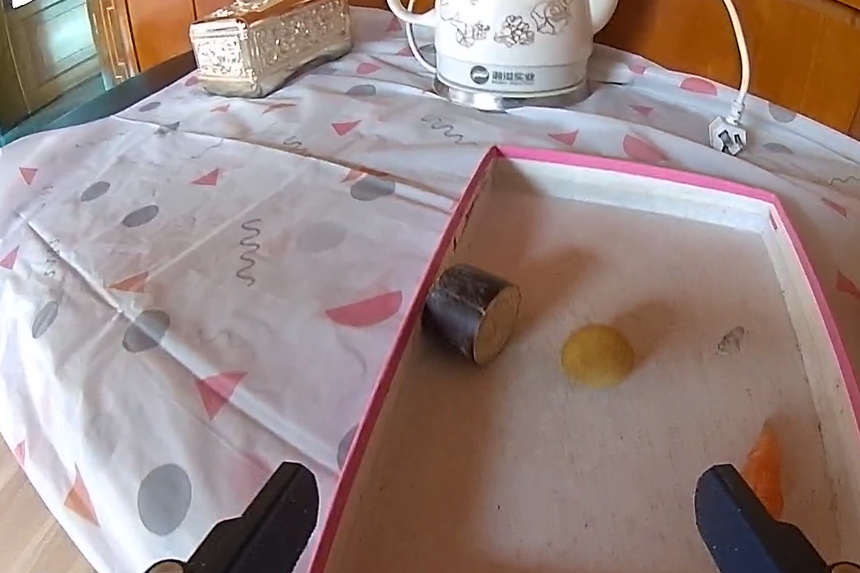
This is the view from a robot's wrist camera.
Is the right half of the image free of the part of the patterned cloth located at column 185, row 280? yes
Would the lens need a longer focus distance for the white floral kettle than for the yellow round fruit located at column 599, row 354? yes
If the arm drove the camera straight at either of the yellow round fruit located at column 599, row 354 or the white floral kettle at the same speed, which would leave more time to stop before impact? the white floral kettle
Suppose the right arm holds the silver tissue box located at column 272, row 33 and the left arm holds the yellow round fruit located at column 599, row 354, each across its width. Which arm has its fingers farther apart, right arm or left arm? right arm
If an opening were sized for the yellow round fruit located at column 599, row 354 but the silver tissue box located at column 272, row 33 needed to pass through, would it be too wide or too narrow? too narrow
